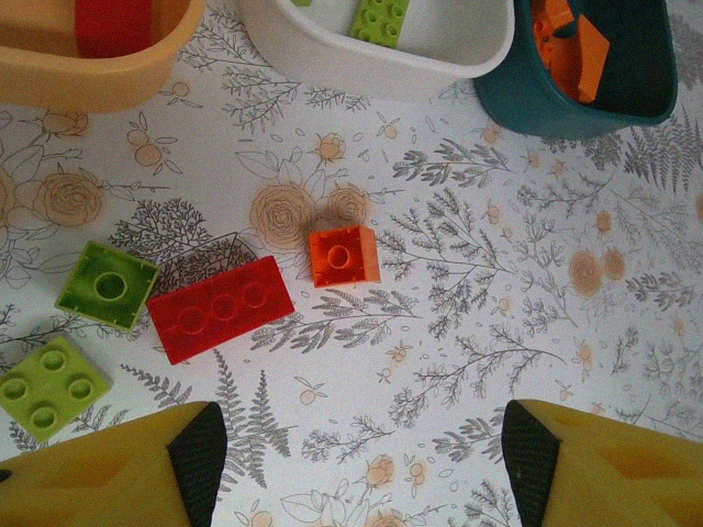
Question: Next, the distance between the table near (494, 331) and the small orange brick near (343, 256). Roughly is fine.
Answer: about 136 millimetres

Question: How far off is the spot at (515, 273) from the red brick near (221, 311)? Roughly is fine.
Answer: about 220 millimetres

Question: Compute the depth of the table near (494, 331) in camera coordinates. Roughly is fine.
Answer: about 307 millimetres

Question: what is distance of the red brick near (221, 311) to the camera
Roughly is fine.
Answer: about 207 millimetres

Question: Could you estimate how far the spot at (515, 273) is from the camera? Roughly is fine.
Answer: about 323 millimetres

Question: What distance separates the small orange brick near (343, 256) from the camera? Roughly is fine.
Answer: about 241 millimetres

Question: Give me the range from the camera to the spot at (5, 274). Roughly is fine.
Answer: about 189 millimetres

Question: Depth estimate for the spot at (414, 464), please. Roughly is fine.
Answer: about 266 millimetres

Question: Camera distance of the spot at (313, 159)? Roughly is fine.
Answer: about 262 millimetres

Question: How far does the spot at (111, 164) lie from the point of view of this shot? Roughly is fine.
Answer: about 213 millimetres

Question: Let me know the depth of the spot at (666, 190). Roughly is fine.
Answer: about 426 millimetres

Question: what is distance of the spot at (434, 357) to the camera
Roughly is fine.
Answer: about 282 millimetres

